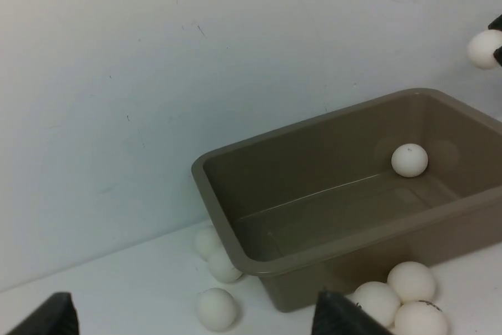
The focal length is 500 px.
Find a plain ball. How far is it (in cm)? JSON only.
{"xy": [410, 158], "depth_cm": 61.7}
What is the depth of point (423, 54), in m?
0.626
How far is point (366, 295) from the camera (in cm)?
45.5
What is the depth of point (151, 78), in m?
0.552
